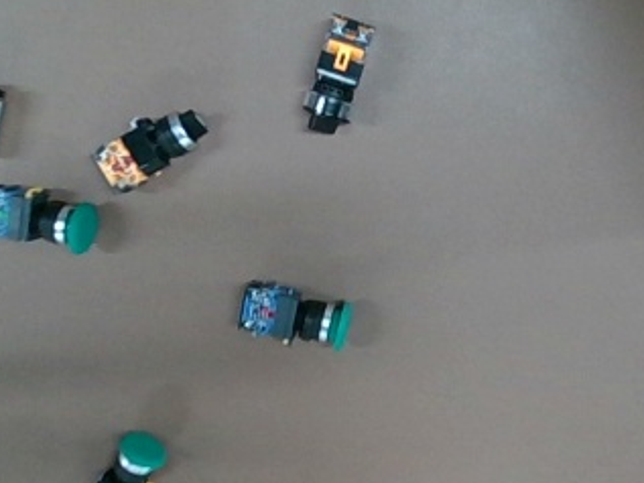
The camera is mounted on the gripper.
1. What's the distance to pixel <399, 467> from the camera position?
A: 24 in
B: 77 in
C: 43 in
A
2. What's the distance to pixel <622, 262> from the camera position?
A: 5 in
B: 11 in
C: 46 in
D: 23 in
D
3. What's the distance to pixel <437, 84> from the camera position?
A: 104 in
B: 62 in
C: 22 in
D: 37 in
C
4. What's the distance to pixel <19, 61> from the camera position?
A: 40 in
B: 23 in
B
5. What's the distance to pixel <478, 303> from the camera position?
A: 104 in
B: 63 in
C: 38 in
D: 23 in
D
